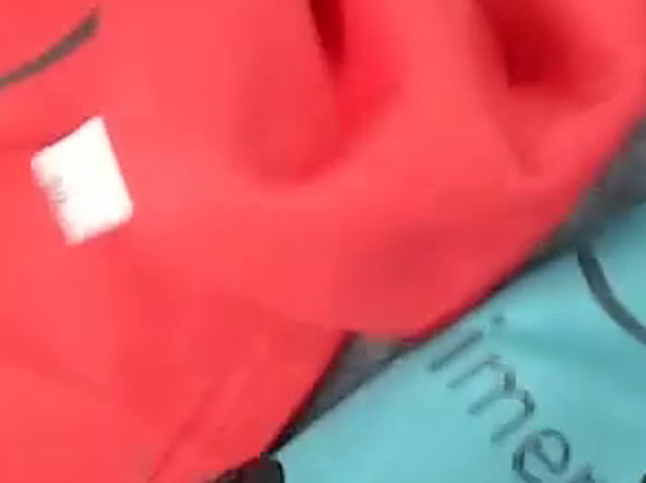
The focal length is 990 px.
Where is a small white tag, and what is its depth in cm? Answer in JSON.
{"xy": [78, 175], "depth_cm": 19.6}
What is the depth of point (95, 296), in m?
0.20
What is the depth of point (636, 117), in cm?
18.0
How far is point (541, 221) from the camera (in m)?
0.19
